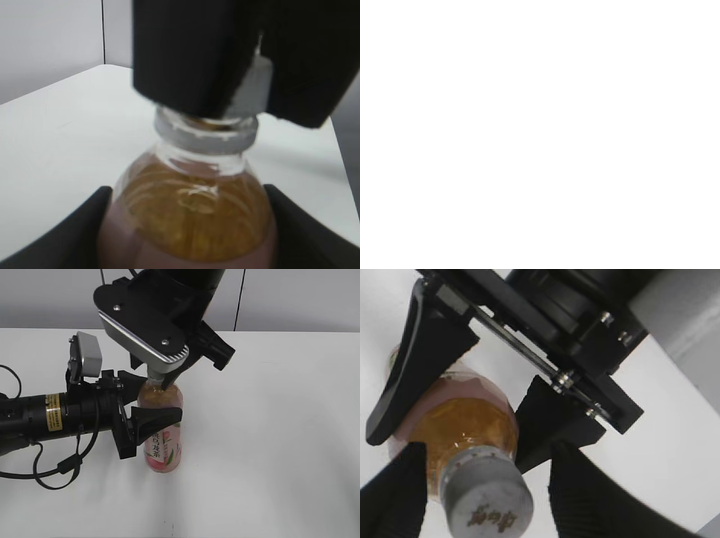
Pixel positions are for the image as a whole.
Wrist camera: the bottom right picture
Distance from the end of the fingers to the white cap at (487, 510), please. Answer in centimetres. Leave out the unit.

1.4

